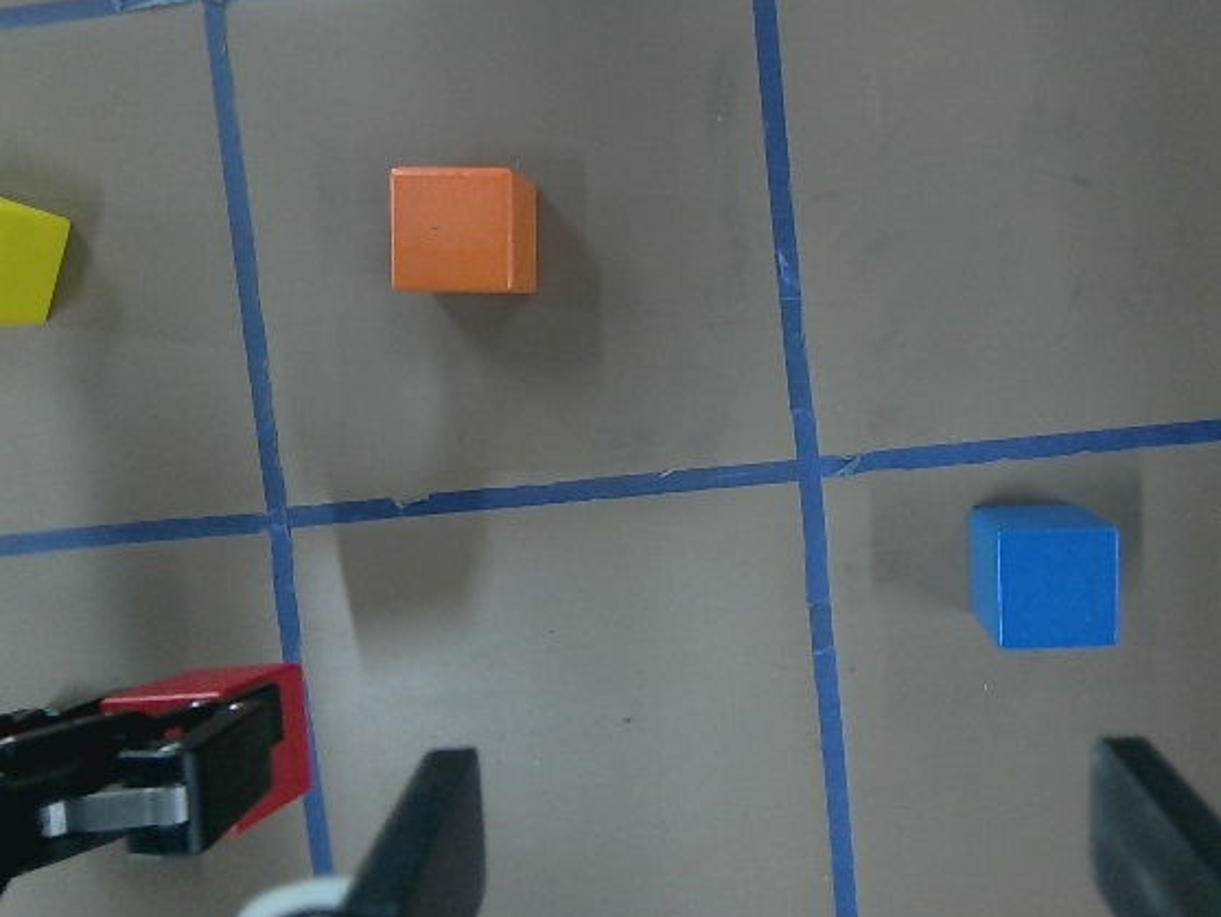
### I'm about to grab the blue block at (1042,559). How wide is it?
That'd be about 59 millimetres.

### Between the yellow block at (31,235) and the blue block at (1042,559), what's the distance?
I'd say 447 millimetres.

